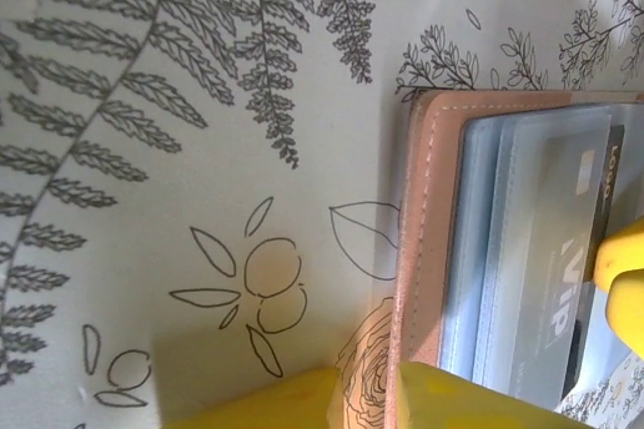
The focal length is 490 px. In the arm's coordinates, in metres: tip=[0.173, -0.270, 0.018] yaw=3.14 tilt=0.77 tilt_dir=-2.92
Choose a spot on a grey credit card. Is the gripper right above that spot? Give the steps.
Grey credit card: pixel (573, 159)
Spot straight below the gripper: (353, 377)
Gap right in the picture ≈ 0.065 m
Gap up in the picture ≈ 0.036 m
Picture right, in the arm's axes = (cos(yaw), sin(yaw)) = (cos(3.14), sin(3.14)) = (-1.000, 0.002)
Picture up, in the arm's axes = (-sin(yaw), cos(yaw)) = (-0.002, -1.000)
Move = gap right × picture right + gap up × picture up = 0.065 × (-1.000, 0.002) + 0.036 × (-0.002, -1.000) = (-0.065, -0.036) m
Goal = tip + move = (0.173, -0.270) + (-0.065, -0.036) = (0.108, -0.306) m
Length of the move = √((-0.065)² + (-0.036)²) = 0.074 m
Lined up (within 0.02 m)? 0.074 ≥ 0.02, so no
